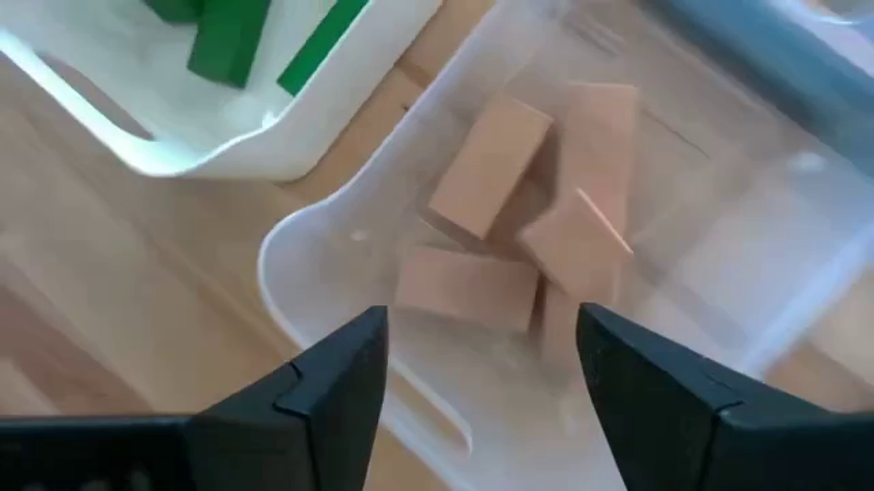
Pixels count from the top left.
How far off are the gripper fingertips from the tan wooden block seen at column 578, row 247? 6.6 cm
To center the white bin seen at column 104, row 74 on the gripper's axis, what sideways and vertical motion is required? Left 19.8 cm / up 6.0 cm
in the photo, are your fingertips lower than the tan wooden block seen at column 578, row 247 Yes
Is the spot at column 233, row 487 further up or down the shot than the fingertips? Down
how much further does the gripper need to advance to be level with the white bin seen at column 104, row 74 16.3 cm
